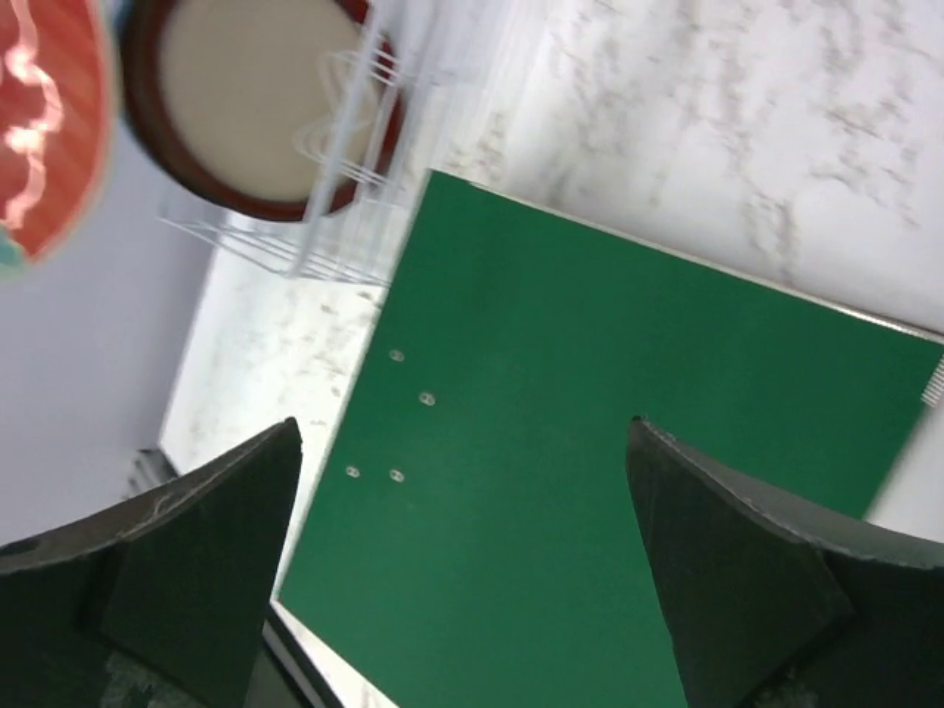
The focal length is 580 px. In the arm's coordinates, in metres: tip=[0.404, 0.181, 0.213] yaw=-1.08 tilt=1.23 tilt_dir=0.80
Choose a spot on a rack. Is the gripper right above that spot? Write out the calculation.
Rack: pixel (460, 47)
Going straight down, the gripper lands at: (715, 466)
Gap right in the image: about -0.164 m
Gap up in the image: about 0.353 m
Image right, in the arm's axes = (cos(yaw), sin(yaw)) = (cos(-1.08), sin(-1.08)) = (0.471, -0.882)
Image up, in the arm's axes = (-sin(yaw), cos(yaw)) = (0.882, 0.471)
Move = gap right * image right + gap up * image up = -0.164 * (0.471, -0.882) + 0.353 * (0.882, 0.471) = (0.234, 0.311) m
New position = tip + move = (0.404, 0.181) + (0.234, 0.311) = (0.638, 0.492) m
Length of the move = sqrt(0.234^2 + 0.311^2) = 0.389 m
Lined up (within 0.02 m)? 0.389 >= 0.02, so no
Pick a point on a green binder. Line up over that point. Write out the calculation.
Green binder: pixel (469, 567)
Going straight down, the gripper lands at: (715, 466)
Gap right in the image: about -0.132 m
Gap up in the image: about -0.052 m
Image right, in the arm's axes = (cos(yaw), sin(yaw)) = (cos(-1.08), sin(-1.08)) = (0.471, -0.882)
Image up, in the arm's axes = (-sin(yaw), cos(yaw)) = (0.882, 0.471)
Move = gap right * image right + gap up * image up = -0.132 * (0.471, -0.882) + (-0.052) * (0.882, 0.471) = (-0.108, 0.092) m
New position = tip + move = (0.404, 0.181) + (-0.108, 0.092) = (0.296, 0.273) m
Length of the move = sqrt((-0.108)^2 + 0.092^2) = 0.142 m
Lined up already (within 0.02 m)? 0.142 >= 0.02, so no
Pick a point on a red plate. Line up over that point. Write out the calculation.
Red plate: pixel (53, 40)
Going straight down, the gripper lands at: (715, 466)
Gap right in the image: about -0.152 m
Gap up in the image: about 0.165 m
Image right, in the arm's axes = (cos(yaw), sin(yaw)) = (cos(-1.08), sin(-1.08)) = (0.471, -0.882)
Image up, in the arm's axes = (-sin(yaw), cos(yaw)) = (0.882, 0.471)
Move = gap right * image right + gap up * image up = -0.152 * (0.471, -0.882) + 0.165 * (0.882, 0.471) = (0.074, 0.212) m
New position = tip + move = (0.404, 0.181) + (0.074, 0.212) = (0.478, 0.393) m
Length of the move = sqrt(0.074^2 + 0.212^2) = 0.225 m
Lined up already (within 0.02 m)? 0.225 >= 0.02, so no
